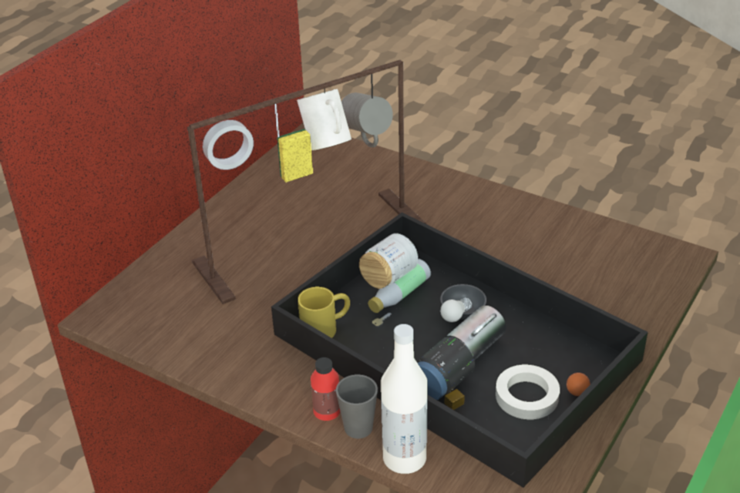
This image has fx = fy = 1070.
Operator: Do you think the spot at (384,48) or the ball at pixel (577,384) is closer to the camera? Answer in a sentence.
Robot: The ball at pixel (577,384) is closer to the camera.
Operator: Do you think the spot at (519,484) or the jar at pixel (388,261) is closer to the camera? Answer in a sentence.
Robot: The spot at (519,484) is closer to the camera.
Operator: Do you think the spot at (671,414) or the mug at pixel (367,115) is closer to the camera? Answer in a sentence.
Robot: The mug at pixel (367,115) is closer to the camera.
Operator: distance camera the spot at (479,350)
[cm] Tell me briefly.
Robot: About 203 centimeters from the camera.
